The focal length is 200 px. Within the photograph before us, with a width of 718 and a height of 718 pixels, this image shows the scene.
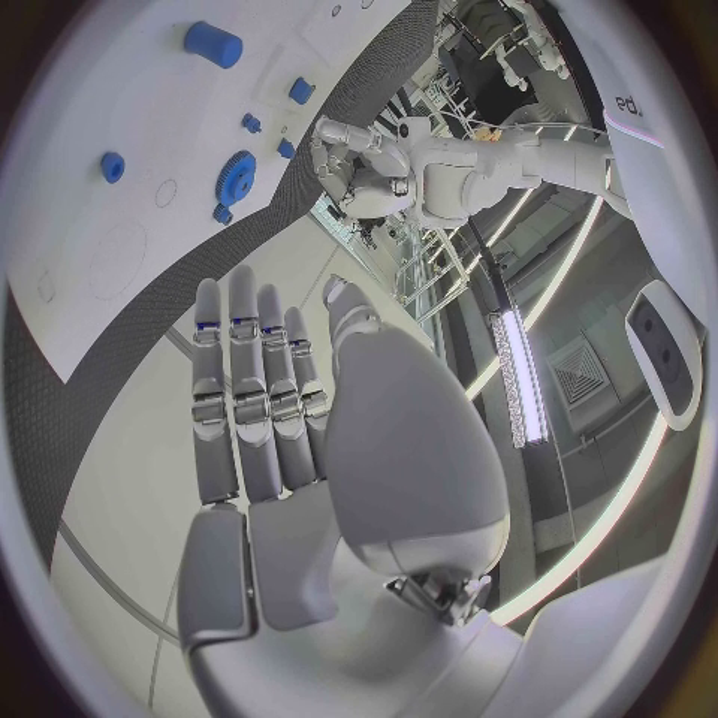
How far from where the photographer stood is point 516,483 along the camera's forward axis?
1.774 m

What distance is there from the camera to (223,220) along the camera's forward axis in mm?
214

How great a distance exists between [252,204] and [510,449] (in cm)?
286.4

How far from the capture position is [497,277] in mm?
634

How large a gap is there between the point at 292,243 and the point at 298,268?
17.7cm

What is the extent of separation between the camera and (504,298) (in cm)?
60.4

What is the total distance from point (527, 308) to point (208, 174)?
11.723 feet

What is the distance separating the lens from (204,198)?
16.9 cm

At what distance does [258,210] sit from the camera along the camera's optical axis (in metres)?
0.335

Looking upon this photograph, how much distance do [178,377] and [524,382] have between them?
4.703ft

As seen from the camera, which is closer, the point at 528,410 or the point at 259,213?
the point at 259,213

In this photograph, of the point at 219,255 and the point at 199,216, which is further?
the point at 219,255

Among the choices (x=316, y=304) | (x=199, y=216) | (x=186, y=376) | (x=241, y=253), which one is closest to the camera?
(x=199, y=216)

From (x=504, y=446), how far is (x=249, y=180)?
2.868m

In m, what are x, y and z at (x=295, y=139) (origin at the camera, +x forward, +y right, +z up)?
(0.256, -0.096, 0.296)

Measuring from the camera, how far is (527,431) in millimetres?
468

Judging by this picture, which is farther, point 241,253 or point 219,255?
point 241,253

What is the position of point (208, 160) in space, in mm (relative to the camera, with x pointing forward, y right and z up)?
(137, -147, 163)

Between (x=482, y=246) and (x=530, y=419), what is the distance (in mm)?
530

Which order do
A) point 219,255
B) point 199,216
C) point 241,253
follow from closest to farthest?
point 199,216 → point 219,255 → point 241,253

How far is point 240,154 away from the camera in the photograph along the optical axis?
17.1 cm

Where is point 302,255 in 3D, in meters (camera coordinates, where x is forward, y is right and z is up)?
(1.391, -0.365, 0.616)

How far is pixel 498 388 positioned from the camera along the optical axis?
2152 mm
